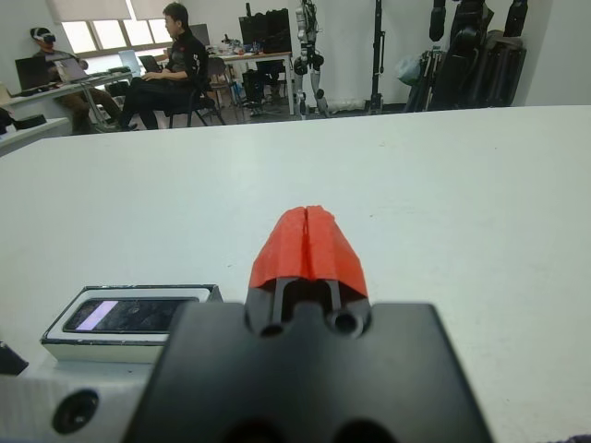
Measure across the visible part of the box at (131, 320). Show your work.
Actual size ≈ 5.5 cm
Edges: (131, 285), (131, 362)
Apparent size = 362 − 285 = 77 px
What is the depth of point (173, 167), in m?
0.47
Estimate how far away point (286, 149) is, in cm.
49.2
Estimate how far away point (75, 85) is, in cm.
222.5
